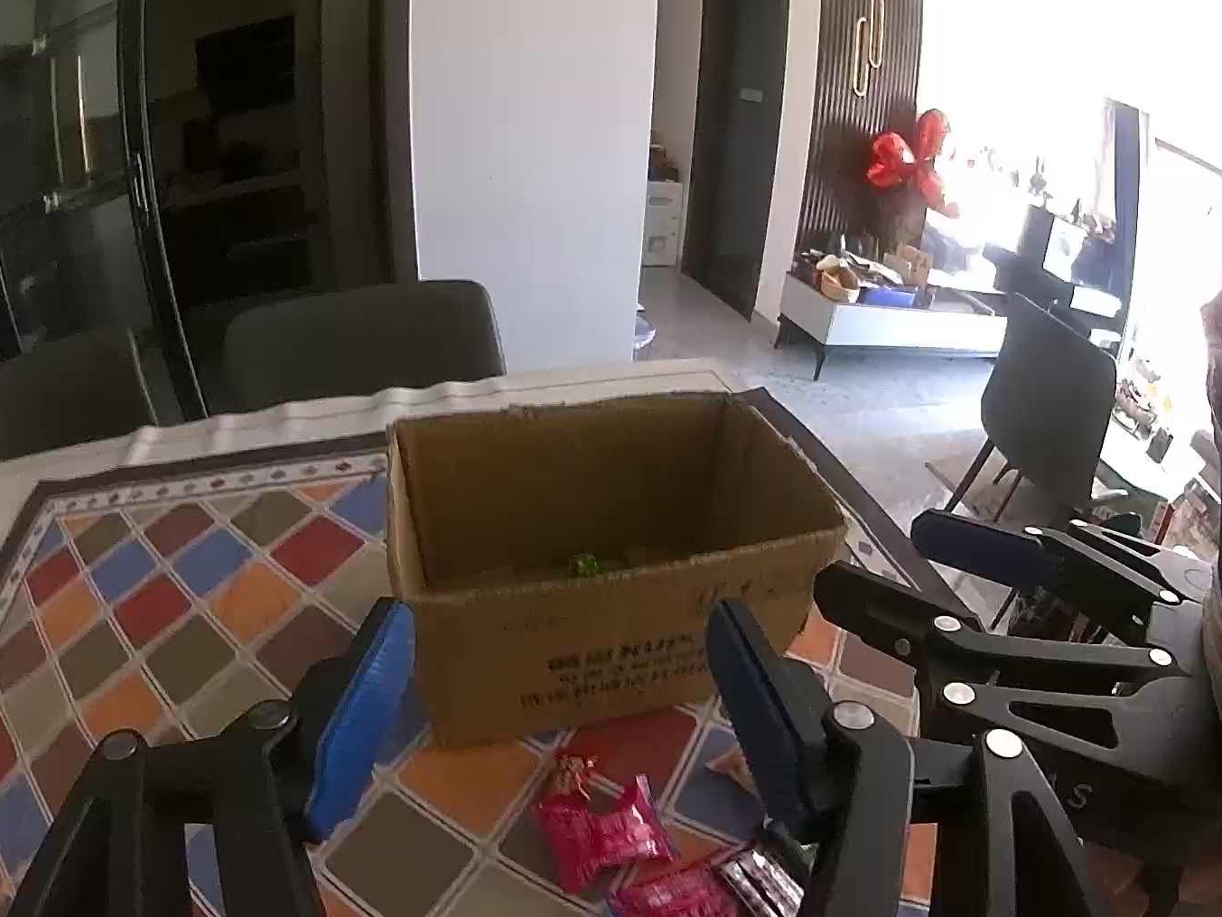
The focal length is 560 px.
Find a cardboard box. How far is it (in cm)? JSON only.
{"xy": [694, 504], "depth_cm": 42.7}
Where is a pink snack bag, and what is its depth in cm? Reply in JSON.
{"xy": [583, 838], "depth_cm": 24.5}
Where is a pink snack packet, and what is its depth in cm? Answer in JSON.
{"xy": [679, 912], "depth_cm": 21.4}
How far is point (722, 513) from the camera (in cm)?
40.5
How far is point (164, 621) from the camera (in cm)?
36.6
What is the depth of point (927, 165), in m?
1.949
